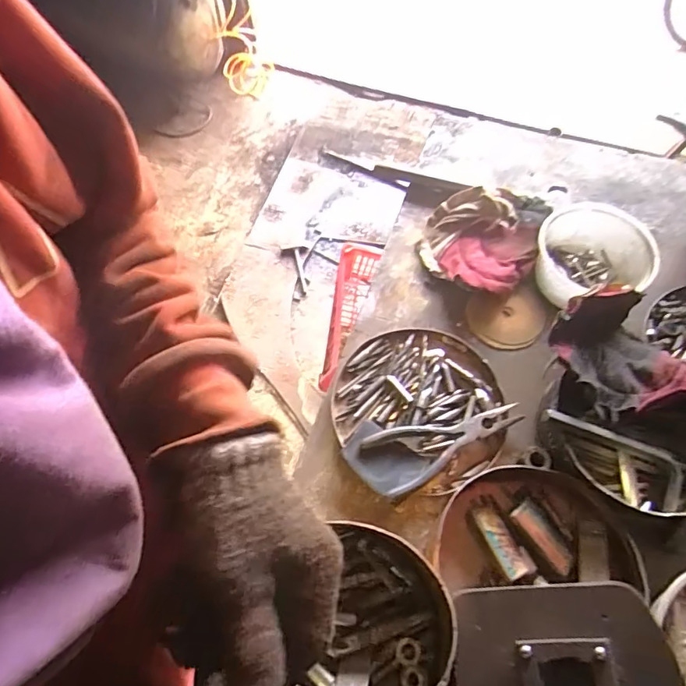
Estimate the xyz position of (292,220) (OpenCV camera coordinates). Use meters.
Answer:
(-0.160, -0.391, 1.521)

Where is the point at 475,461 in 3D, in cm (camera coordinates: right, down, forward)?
(14.9, 13.2, 53.6)

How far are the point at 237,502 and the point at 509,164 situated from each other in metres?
0.686

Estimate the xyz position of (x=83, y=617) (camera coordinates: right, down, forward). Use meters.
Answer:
(-0.115, 0.122, 0.212)

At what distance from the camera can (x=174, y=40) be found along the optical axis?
4.789ft

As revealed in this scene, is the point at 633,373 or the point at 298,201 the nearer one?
the point at 633,373

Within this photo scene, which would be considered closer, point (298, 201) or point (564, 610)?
point (564, 610)

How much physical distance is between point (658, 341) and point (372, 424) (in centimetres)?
36.1

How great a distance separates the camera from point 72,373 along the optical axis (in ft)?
0.665

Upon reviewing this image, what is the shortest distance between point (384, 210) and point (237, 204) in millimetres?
493

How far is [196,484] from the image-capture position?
254mm

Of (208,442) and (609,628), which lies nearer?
(208,442)

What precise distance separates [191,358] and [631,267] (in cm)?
56.5

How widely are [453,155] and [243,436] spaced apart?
2.102 feet

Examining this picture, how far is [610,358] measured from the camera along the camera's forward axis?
52.8 centimetres

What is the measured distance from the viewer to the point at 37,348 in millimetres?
172

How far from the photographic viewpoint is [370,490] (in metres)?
0.539

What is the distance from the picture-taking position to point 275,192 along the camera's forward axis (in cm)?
154.3

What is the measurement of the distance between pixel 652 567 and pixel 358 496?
295 millimetres

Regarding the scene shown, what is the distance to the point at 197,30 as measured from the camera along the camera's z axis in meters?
1.462

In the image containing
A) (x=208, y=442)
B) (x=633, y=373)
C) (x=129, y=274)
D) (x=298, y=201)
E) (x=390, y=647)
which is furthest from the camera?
(x=298, y=201)

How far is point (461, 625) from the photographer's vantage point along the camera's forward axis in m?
0.431

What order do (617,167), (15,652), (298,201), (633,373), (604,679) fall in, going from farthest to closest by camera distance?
(298,201), (617,167), (633,373), (604,679), (15,652)
